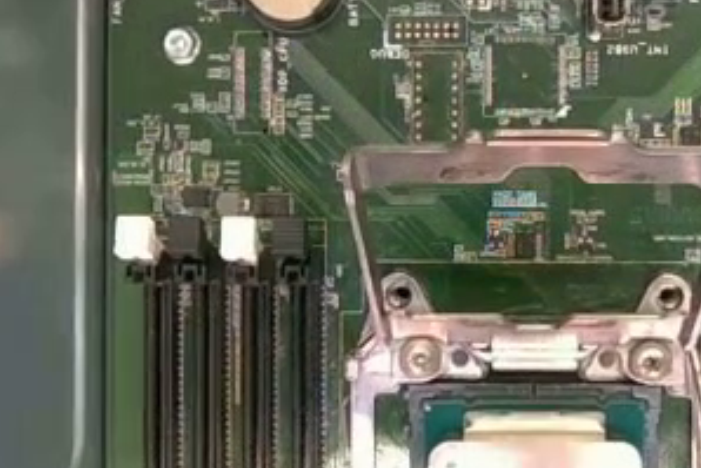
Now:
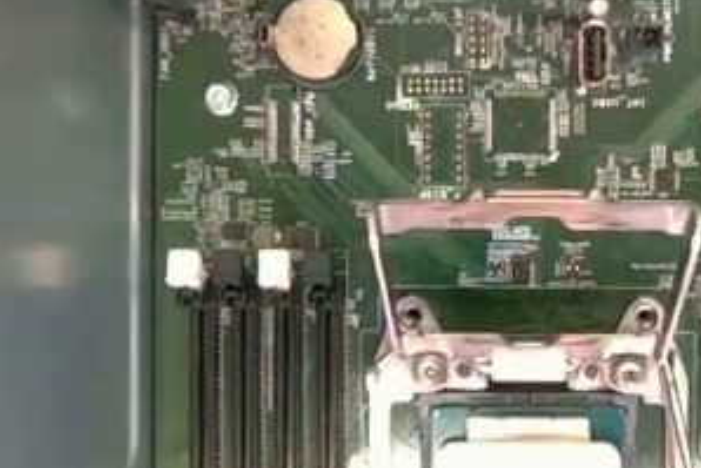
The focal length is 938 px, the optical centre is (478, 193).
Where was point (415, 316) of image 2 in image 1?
[403, 295]
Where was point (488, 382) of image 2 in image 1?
[487, 371]
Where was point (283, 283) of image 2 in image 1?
[249, 255]
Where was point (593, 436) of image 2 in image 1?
[609, 434]
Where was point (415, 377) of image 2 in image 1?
[403, 365]
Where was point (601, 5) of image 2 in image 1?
out of view
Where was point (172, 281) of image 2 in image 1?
[122, 252]
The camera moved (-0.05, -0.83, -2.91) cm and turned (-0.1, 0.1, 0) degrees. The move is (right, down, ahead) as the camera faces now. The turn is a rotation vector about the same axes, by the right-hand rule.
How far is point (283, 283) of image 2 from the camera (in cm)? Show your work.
Match in image 1: (249, 255)
Lens distortion: small
Corrected for the turn = (249, 255) rotated by (0.1, -0.1, 0) degrees = (247, 253)
Disparity in x = 247 − 283 = -36 px
Pixels from centre = 247 − 478 = -231 px
Depth = (focal length × move right − pixels from centre × move ahead) / disparity = (938 × (-0.05) − (-231) × (-2.91)) / (-36) = (-46.9 − 672.21) / (-36) = -719.11 / (-36) = 20.0 cm
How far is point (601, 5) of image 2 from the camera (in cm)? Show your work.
Match in image 1: out of view, so can't triangulate
Depth ≈ 21.2 cm
